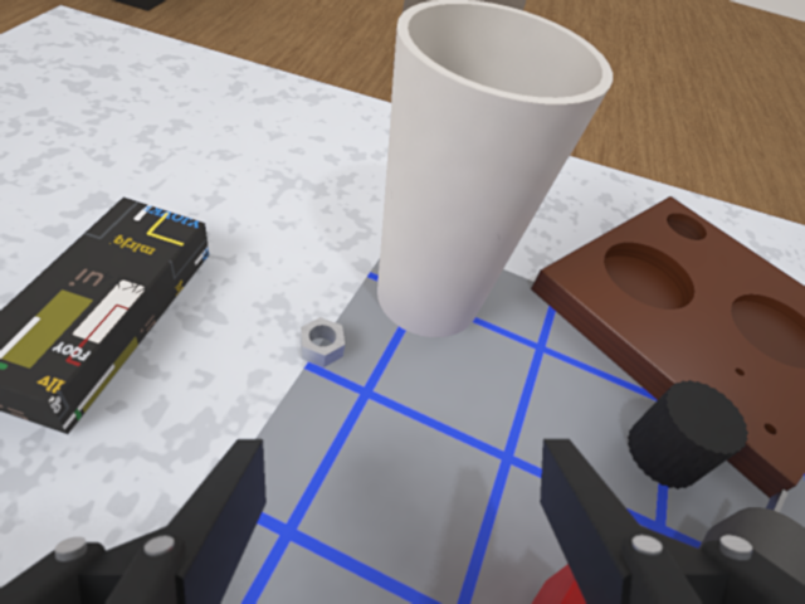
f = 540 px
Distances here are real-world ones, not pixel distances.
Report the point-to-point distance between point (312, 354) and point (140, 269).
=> 0.07 meters
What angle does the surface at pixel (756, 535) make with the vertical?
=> 47 degrees
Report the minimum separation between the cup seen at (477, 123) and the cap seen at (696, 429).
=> 0.07 meters
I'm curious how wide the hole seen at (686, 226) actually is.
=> 0.02 meters
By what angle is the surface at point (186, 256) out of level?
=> 89 degrees
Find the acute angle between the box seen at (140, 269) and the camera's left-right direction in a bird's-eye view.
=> 75 degrees
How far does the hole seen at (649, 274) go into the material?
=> 0.01 meters
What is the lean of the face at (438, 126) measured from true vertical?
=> 5 degrees
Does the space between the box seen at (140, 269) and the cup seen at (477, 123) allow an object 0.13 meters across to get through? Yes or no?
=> no
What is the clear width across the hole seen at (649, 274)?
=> 0.04 meters
